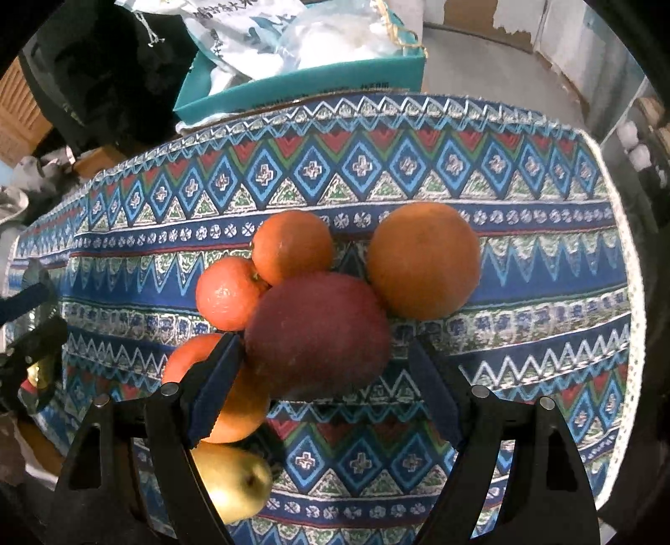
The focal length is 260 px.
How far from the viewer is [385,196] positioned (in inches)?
6.83

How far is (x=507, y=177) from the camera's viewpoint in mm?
153

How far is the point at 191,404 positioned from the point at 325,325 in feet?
0.190

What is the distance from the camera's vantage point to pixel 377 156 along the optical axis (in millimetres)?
175

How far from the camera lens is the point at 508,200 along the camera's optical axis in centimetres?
15.4

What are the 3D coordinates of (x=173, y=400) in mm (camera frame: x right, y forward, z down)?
(-48, 64, 41)

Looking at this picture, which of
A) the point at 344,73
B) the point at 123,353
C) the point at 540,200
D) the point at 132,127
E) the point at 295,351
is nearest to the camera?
the point at 295,351

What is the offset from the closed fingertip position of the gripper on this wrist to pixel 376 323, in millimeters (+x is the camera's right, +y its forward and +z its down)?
(21, -24, -14)

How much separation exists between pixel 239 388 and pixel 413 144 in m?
0.197

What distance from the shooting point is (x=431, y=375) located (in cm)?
8.5

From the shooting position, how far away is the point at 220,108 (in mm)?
282

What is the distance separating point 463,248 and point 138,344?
0.815 ft

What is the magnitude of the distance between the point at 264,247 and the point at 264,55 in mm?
344

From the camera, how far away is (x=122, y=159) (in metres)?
0.599

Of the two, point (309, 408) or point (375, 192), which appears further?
point (375, 192)

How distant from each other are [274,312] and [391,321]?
82mm

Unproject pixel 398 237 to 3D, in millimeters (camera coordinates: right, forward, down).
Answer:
(36, 121, -17)

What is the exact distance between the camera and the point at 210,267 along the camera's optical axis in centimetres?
14.7

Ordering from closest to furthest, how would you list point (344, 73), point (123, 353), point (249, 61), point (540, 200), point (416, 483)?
point (416, 483)
point (540, 200)
point (123, 353)
point (344, 73)
point (249, 61)

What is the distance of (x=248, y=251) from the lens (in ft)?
0.605

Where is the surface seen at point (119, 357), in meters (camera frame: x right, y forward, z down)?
(-0.185, 0.171, 0.078)

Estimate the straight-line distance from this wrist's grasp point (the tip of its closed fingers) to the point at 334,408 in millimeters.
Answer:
56

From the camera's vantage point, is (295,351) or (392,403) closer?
(295,351)

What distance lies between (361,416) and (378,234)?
0.369 feet

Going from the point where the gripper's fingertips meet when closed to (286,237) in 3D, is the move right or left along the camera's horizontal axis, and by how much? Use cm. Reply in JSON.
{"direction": "left", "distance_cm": 2.2}

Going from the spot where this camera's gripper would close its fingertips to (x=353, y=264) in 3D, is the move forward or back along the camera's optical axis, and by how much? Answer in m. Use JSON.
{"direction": "forward", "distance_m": 0.042}

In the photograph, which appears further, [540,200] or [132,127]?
[132,127]
